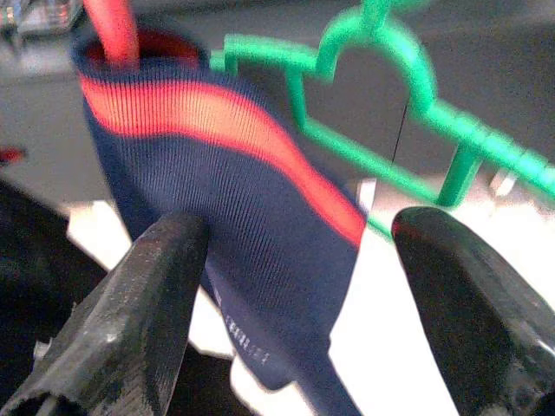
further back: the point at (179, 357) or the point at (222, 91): the point at (222, 91)
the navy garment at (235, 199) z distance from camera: 101 mm
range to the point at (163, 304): 64 mm
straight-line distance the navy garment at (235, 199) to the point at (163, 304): 43 mm
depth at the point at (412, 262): 94 mm
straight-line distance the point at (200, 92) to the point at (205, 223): 37 mm
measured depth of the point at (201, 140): 98 mm
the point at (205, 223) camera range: 93 mm
